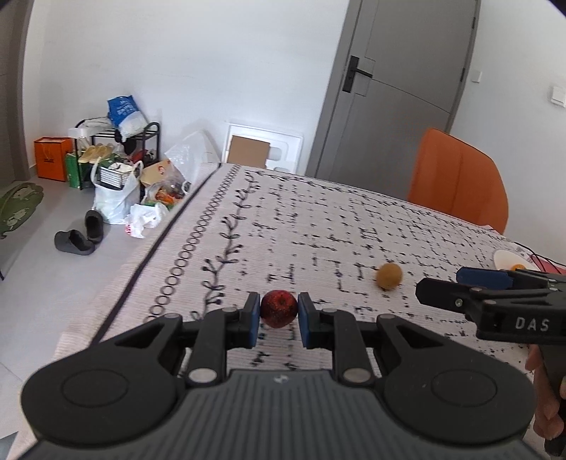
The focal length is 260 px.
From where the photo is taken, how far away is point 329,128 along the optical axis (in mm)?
1496

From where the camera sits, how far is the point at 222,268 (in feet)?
0.719

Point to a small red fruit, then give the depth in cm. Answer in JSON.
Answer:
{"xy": [278, 309], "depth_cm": 13.4}

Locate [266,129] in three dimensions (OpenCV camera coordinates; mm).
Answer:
(-91, -653, 1523)

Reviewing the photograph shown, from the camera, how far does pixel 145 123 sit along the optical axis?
1.425m

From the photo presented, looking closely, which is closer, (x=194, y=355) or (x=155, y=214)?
(x=194, y=355)

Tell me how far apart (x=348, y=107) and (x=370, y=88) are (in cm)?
18.7

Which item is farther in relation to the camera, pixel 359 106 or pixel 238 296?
pixel 359 106

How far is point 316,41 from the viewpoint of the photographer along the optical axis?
1.209 m

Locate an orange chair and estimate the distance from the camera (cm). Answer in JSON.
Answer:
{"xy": [460, 180], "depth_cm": 70.4}

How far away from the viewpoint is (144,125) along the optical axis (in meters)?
1.411

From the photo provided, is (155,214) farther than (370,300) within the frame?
Yes

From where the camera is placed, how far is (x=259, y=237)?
10.57 inches

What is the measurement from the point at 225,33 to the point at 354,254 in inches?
62.21

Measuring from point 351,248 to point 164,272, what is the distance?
0.194 metres

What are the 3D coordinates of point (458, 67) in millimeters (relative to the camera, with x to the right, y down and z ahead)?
(1176, -1113, 1167)

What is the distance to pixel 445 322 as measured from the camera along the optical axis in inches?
8.42

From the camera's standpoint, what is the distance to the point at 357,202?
0.397 metres

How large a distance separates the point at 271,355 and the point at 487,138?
159.4 centimetres

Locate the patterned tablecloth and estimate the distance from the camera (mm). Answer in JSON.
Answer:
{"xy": [318, 226], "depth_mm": 308}
